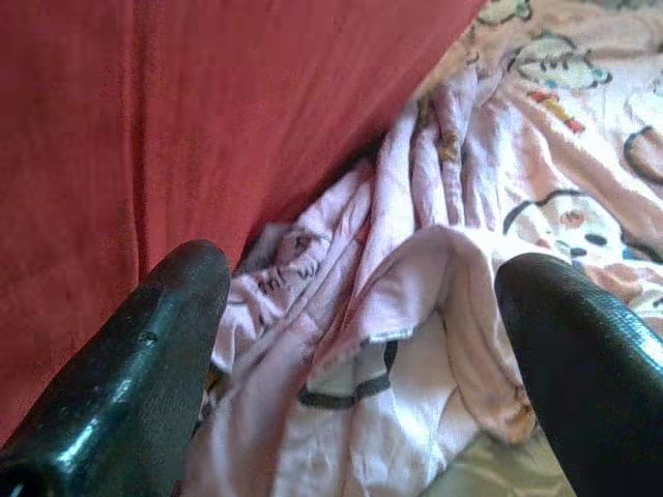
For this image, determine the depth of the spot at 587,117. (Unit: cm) About 70.2 cm.
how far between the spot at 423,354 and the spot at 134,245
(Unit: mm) About 266 mm, straight-line.
